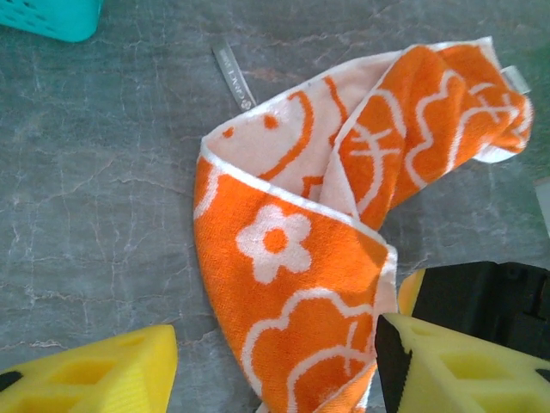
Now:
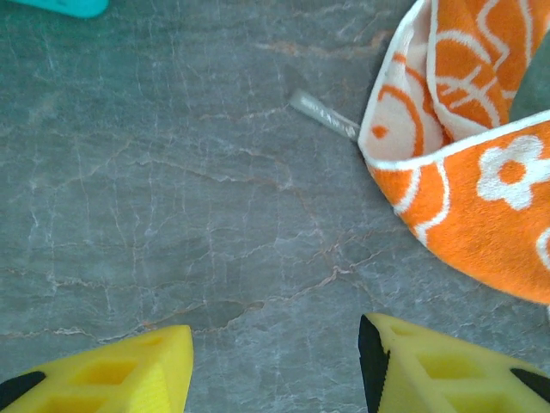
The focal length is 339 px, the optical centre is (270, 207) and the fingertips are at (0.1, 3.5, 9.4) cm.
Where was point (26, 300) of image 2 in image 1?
[3, 313]
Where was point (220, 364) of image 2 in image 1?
[194, 376]
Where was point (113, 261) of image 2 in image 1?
[92, 275]
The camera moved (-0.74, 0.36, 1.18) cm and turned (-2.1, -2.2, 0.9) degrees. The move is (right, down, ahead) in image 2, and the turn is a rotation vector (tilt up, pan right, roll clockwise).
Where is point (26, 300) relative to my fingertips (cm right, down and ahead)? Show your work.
Match in image 1: (3, 313)
Lens distortion: small
With the camera's turn undone = (3, 313) rotated by (2.1, 2.2, -0.9) degrees = (28, 301)
Parallax in x = 28 − 26 = 2 px, too small to triangulate
Estimated depth ≈ 18.5 cm
Right of the camera ≈ -13.5 cm
Down from the camera ≈ 5.2 cm
Offset = (right, down, depth) − fingertips = (-13.5, 5.2, 18.5) − (0.1, 3.5, 9.4) = (-13.6, 1.7, 9.1) cm
Between the fingers? no
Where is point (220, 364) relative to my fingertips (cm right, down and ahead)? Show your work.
Match in image 1: (194, 376)
Lens distortion: small
With the camera's turn undone = (194, 376) rotated by (2.1, 2.2, -0.9) degrees = (211, 361)
Parallax in x = 211 − 220 = -9 px, too small to triangulate
Estimated depth ≈ 20.4 cm
Right of the camera = (x − centre x) × depth ÷ focal length = (220 − 270) × 20.4 ÷ 339 = -3.0 cm
Down from the camera = (y − centre y) × depth ÷ focal length = (364 − 207) × 20.4 ÷ 339 = 9.4 cm
Offset = (right, down, depth) − fingertips = (-3.0, 9.4, 20.4) − (0.1, 3.5, 9.4) = (-3.1, 5.9, 11.0) cm
Between the fingers? no
